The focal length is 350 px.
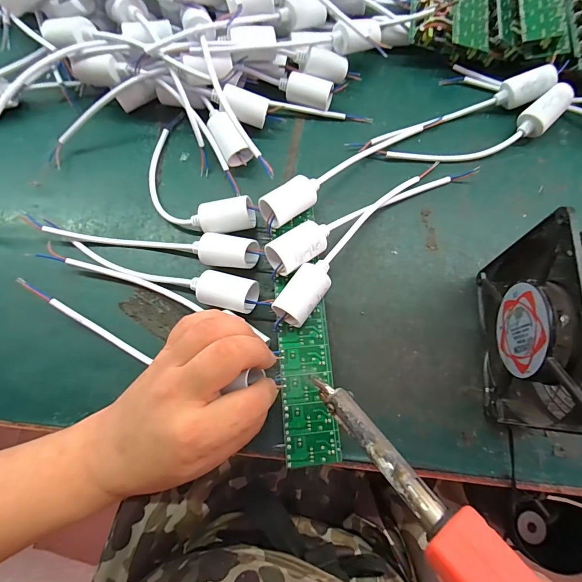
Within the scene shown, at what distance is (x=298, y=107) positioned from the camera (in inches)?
13.58

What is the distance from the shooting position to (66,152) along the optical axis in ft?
1.175

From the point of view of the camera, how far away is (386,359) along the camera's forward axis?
282mm

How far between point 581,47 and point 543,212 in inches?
6.91

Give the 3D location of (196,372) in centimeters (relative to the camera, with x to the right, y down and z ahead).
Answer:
(-5.4, 4.7, 21.2)

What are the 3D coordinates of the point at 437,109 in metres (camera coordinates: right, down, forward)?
(0.152, -0.188, 0.348)

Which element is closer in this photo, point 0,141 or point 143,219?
point 143,219

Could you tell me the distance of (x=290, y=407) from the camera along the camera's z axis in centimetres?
26.1

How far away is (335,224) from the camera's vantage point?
0.954 ft

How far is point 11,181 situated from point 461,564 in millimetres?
458

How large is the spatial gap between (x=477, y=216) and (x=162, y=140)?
314mm

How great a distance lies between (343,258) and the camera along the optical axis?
0.311 metres

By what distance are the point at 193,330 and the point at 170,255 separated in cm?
11.7

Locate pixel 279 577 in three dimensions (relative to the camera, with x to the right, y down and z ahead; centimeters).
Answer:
(-0.8, 21.6, 27.7)

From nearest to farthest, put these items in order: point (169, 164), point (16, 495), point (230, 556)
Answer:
point (16, 495) < point (230, 556) < point (169, 164)

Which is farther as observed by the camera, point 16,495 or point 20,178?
point 20,178

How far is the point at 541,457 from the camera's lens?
0.253m

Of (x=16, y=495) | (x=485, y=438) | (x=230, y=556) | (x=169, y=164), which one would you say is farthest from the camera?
(x=169, y=164)

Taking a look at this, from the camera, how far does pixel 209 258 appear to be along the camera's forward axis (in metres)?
0.292

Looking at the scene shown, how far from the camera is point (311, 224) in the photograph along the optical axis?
11.04 inches

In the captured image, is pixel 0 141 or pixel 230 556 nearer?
pixel 230 556

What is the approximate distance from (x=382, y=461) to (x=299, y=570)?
0.179 metres

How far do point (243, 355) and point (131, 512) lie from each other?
29.0 centimetres
